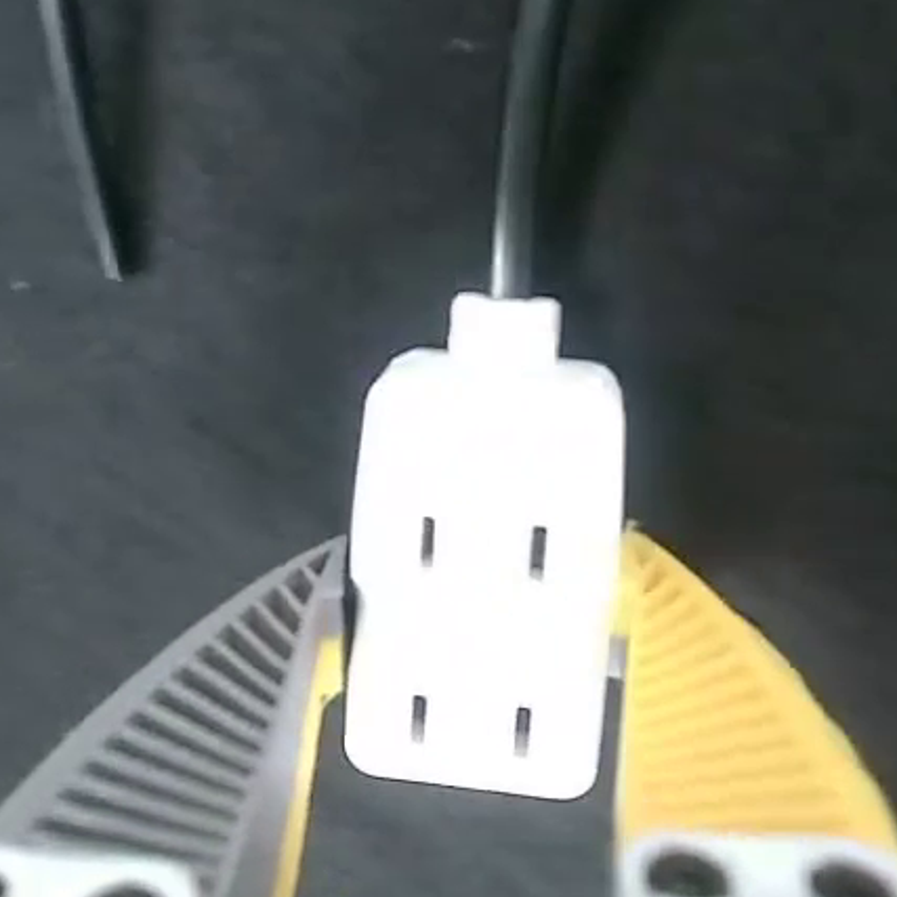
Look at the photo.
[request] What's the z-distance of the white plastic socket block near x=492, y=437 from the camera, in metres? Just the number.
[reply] 0.10
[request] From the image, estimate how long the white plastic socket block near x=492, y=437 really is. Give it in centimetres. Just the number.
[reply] 5
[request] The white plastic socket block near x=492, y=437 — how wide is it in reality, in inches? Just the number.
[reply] 1
